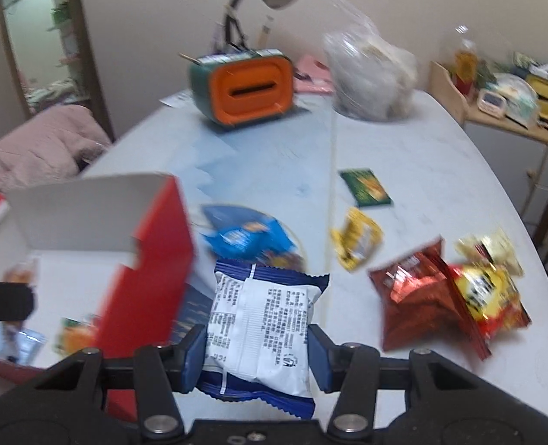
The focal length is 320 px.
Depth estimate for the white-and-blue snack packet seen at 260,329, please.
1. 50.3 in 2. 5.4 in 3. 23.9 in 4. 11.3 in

2. 5.4 in

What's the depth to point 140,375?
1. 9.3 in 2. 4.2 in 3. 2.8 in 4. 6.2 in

3. 2.8 in

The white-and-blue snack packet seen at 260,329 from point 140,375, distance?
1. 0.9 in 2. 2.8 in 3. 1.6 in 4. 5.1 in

2. 2.8 in

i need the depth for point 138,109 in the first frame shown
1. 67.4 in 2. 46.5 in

2. 46.5 in

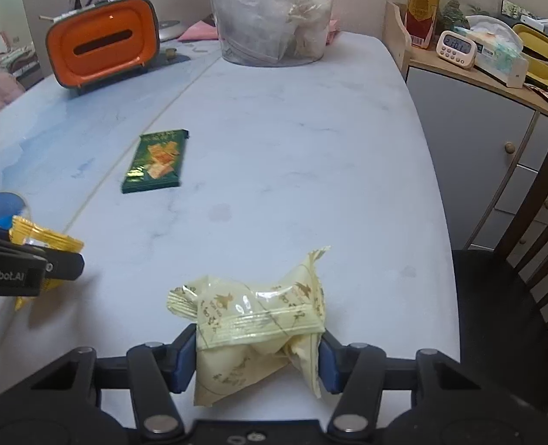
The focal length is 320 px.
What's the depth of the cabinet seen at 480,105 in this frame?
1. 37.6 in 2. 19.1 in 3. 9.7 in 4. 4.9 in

2. 19.1 in

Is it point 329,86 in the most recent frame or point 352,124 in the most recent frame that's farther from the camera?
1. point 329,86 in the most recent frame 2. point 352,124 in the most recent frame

1. point 329,86 in the most recent frame

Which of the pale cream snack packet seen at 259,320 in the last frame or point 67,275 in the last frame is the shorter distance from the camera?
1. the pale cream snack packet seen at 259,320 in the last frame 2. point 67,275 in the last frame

1. the pale cream snack packet seen at 259,320 in the last frame

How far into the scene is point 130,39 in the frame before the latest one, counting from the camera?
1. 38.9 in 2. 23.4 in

1. 38.9 in

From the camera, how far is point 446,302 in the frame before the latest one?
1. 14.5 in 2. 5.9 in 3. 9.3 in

3. 9.3 in

